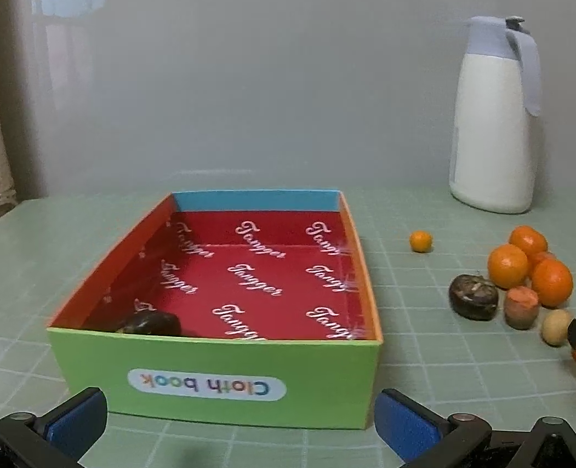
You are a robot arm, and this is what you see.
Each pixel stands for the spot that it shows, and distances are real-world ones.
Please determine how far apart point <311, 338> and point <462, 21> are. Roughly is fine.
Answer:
56 cm.
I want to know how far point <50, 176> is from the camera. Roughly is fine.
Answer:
68 cm.
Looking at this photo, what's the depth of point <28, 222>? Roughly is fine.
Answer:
52 cm.
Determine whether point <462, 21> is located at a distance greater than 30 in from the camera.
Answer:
No.
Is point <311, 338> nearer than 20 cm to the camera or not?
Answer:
No.
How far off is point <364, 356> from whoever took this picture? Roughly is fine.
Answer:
17 cm.
